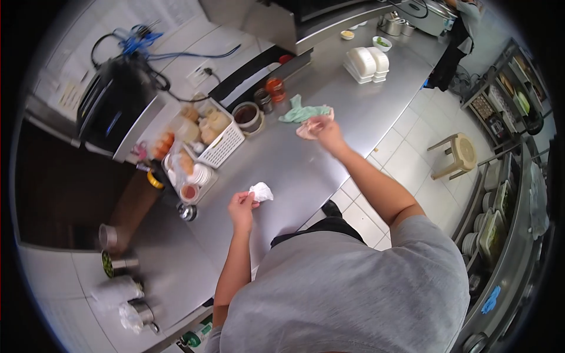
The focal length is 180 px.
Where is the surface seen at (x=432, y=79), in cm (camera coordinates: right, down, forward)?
(176.0, -121.4, 133.2)

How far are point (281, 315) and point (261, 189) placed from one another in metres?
0.371

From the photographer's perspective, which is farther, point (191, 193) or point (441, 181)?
point (441, 181)

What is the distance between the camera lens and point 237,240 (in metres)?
0.423

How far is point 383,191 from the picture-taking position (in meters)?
0.358

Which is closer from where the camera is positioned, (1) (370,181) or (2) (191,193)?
(1) (370,181)

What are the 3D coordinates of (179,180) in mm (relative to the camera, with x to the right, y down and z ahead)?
(-369, -2, 553)

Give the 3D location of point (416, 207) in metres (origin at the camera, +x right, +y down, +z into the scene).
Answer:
(0.284, 0.057, 0.313)

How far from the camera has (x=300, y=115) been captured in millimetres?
621

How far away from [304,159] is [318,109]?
7.73 inches

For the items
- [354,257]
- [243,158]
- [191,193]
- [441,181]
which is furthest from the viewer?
[441,181]

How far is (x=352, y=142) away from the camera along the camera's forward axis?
0.854 meters

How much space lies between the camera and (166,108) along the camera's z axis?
0.560 m

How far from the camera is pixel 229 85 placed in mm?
667

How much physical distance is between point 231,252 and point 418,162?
170.7 cm

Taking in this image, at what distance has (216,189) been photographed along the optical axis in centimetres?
66.7

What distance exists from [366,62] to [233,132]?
574 millimetres

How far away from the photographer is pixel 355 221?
52.61 inches

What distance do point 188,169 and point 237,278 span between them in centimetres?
40.8

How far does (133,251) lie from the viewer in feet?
2.318

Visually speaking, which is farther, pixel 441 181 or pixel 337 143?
pixel 441 181

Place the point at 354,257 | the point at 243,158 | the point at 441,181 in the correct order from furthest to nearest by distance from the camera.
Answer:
the point at 441,181 > the point at 243,158 > the point at 354,257

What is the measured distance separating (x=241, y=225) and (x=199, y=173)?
0.891 ft
